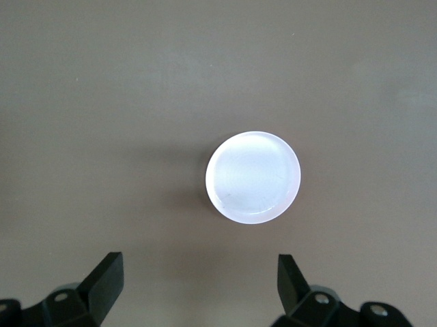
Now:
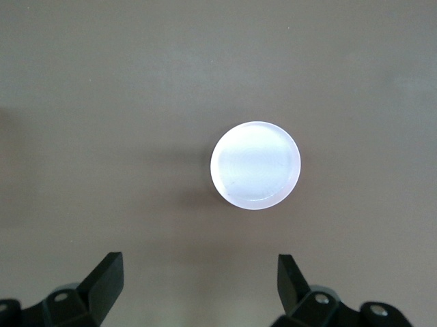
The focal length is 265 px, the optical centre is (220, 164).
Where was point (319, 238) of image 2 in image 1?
[316, 255]
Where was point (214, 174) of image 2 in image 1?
[209, 185]
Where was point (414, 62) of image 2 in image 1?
[419, 76]
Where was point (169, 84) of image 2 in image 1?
[164, 87]
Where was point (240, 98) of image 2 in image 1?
[239, 106]
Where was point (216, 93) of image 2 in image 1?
[214, 100]
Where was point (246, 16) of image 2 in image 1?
[249, 20]
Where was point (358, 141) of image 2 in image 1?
[360, 155]
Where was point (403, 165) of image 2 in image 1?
[403, 181]
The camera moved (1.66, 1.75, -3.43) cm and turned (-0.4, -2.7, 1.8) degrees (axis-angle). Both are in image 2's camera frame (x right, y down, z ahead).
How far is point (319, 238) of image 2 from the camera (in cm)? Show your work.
In image 1: (316, 255)
Lens distortion: small
With the camera's turn undone = (316, 255) rotated by (0.4, 2.7, -1.8) degrees = (333, 251)
Parallax in x = 333 - 319 = 14 px
Pixels from centre = 333 - 220 = 113 px
Depth = (focal length * move right - pixels from centre * move ahead) / parallax = (265 * 1.66 - 113 * (-3.43)) / 14 = (439.9 - (-387.59)) / 14 = 827.49 / 14 = 59.1 cm
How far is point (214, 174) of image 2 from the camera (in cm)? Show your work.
In image 1: (209, 185)
Lens distortion: small
With the camera's turn undone = (209, 185) rotated by (0.4, 2.7, -1.8) degrees = (222, 183)
Parallax in y = 183 - 174 = 9 px, too small to triangulate
Estimated depth ≈ 54.7 cm
